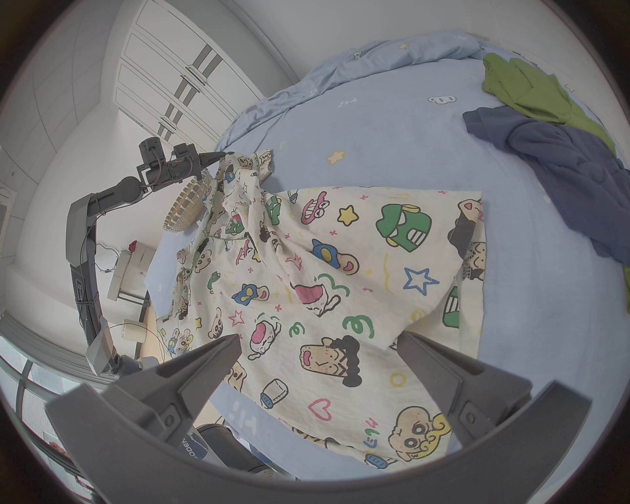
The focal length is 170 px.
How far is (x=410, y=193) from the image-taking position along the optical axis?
0.478ft

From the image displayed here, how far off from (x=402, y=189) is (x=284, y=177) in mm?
228

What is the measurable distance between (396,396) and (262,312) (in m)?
0.166

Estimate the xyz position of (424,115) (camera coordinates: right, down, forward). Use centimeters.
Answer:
(17.9, -22.3, 19.9)

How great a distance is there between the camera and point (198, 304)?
0.260 m

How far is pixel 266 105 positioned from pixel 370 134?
2.354ft

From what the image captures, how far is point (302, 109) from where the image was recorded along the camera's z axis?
480 millimetres

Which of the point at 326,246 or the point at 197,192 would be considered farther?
the point at 197,192

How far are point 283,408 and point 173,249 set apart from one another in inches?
27.85

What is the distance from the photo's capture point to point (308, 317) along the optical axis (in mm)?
166

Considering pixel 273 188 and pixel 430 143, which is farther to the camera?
pixel 273 188

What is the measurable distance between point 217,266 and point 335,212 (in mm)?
248

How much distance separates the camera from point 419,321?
0.115m

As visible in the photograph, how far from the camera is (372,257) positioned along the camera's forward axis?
15.0 cm

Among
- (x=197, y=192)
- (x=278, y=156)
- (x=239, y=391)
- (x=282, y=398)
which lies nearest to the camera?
(x=282, y=398)

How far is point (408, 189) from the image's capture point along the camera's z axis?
0.499ft

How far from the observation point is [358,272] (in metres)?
0.152

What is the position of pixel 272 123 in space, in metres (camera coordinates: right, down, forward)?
(-0.170, -0.518, 0.573)

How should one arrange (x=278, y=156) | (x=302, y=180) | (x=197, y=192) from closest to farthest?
(x=302, y=180) < (x=278, y=156) < (x=197, y=192)

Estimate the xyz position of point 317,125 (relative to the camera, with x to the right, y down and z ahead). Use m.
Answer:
(0.007, -0.303, 0.349)

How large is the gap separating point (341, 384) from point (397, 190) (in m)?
0.189

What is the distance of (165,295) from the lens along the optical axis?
0.436m
